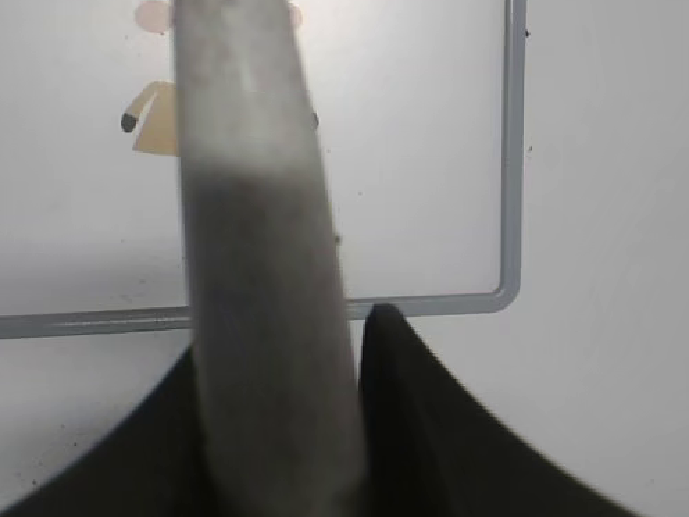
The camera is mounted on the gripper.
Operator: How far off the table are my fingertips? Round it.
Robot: 13 cm
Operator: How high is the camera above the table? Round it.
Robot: 25 cm
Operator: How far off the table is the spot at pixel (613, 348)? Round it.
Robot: 0 cm
